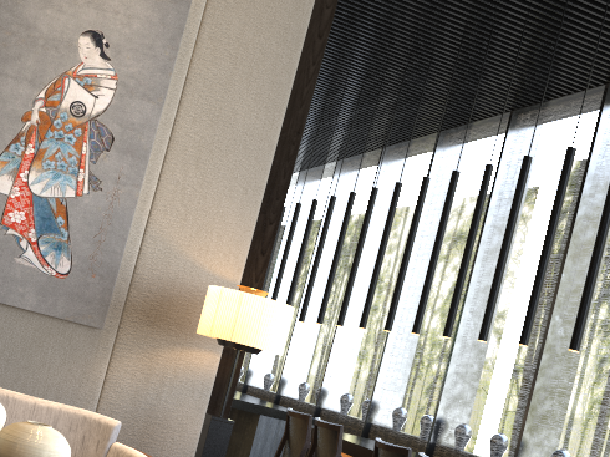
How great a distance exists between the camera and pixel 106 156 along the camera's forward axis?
4.74m

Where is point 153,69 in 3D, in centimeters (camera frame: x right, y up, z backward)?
(-65, 68, -483)

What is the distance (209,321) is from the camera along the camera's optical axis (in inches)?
177

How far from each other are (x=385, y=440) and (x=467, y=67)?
3.81 metres

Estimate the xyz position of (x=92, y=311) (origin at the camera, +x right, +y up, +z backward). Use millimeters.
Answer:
(-905, -357, -4689)

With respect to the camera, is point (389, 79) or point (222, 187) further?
point (389, 79)

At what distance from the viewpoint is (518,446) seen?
8.54m

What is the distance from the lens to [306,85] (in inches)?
200

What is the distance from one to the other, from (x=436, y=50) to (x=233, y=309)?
529 centimetres

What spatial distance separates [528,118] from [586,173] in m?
1.67

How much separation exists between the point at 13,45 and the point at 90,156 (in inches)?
21.4

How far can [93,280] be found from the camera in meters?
4.70

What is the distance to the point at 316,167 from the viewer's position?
602 inches

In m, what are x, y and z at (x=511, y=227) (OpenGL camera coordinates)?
(1.35, 0.01, -7.26)

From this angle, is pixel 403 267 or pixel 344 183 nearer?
pixel 403 267

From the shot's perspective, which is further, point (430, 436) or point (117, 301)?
point (430, 436)

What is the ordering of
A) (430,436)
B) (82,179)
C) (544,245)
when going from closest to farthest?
1. (82,179)
2. (544,245)
3. (430,436)

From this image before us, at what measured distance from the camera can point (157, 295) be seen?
482cm

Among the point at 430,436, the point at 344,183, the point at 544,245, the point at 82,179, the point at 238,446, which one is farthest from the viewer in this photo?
the point at 344,183

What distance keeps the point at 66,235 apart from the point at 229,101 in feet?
3.11

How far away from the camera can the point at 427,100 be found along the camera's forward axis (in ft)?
35.1

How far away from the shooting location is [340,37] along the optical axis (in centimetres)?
952

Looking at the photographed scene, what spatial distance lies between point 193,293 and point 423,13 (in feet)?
14.0
